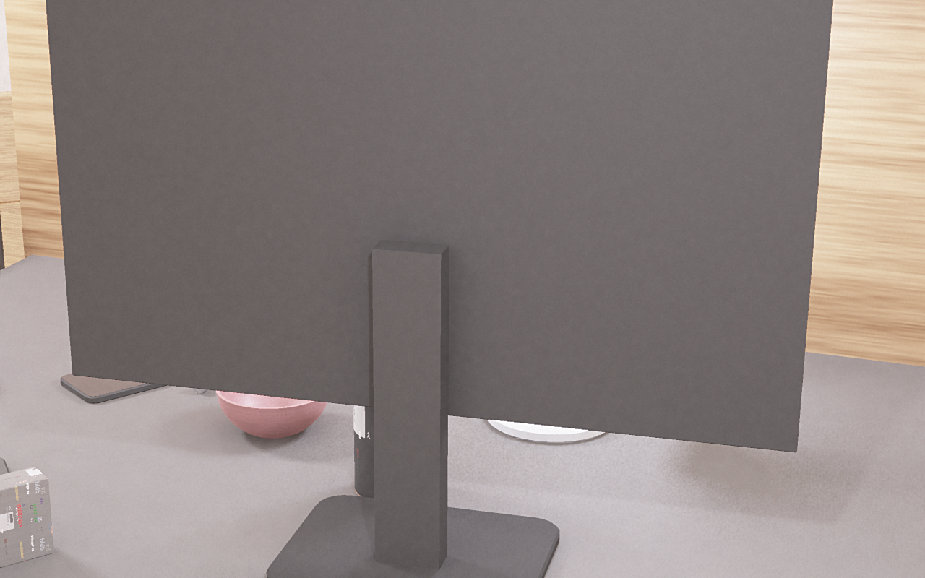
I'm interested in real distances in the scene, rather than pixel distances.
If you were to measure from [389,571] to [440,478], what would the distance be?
9.1 centimetres

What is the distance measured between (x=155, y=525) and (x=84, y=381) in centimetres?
33.9

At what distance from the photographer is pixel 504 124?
4.076 ft

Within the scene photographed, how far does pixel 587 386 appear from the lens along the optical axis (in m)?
1.292

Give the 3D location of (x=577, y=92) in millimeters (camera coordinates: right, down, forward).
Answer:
(85, -145, 1221)

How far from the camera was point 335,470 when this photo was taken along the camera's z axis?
1.548 meters

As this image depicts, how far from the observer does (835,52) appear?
174.7cm

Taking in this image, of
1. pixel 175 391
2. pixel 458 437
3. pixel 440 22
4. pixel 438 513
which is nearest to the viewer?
pixel 440 22

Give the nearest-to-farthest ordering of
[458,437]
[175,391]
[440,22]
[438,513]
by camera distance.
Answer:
[440,22], [438,513], [458,437], [175,391]

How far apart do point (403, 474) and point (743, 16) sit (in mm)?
450

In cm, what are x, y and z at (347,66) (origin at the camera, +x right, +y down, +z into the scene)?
(-8.8, -17.0, 125.8)

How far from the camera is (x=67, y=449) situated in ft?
5.213

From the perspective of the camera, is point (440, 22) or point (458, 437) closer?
point (440, 22)

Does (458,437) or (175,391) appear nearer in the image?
(458,437)

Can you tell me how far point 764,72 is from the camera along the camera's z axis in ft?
3.881

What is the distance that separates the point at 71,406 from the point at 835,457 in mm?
768

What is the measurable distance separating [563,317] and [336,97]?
244 mm

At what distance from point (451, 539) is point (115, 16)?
511mm

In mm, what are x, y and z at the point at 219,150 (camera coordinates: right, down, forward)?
(-193, -110, 1307)

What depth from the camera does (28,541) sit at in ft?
4.495

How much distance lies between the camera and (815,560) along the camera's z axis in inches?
54.64

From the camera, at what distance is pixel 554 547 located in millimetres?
1390
